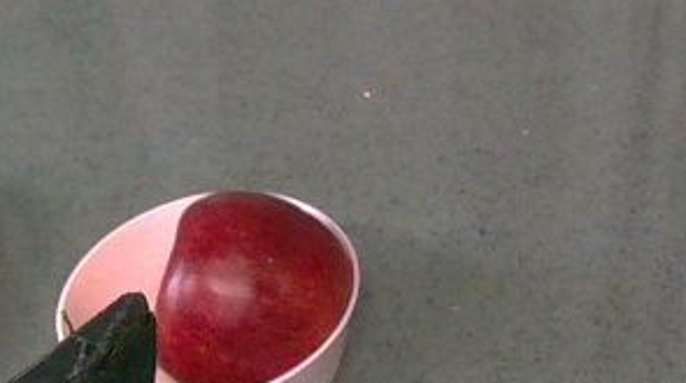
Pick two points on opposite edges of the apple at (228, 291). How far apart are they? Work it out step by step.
True size ~ 6.8 cm
Edges: (166, 273), (338, 324)
Size in the image = sqrt((338 - 166)**2 + (324 - 273)**2) = 179 px
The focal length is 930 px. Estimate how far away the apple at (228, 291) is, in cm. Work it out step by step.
Depth = focal length * true size / size in the image = 930 * 6.8 / 179 = 35.3 cm
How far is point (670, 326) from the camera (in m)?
0.420
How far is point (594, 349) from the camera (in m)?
0.407
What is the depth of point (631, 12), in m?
0.694
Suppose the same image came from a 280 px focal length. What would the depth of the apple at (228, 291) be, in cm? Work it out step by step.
Depth = focal length * true size / size in the image = 280 * 6.8 / 179 = 10.6 cm
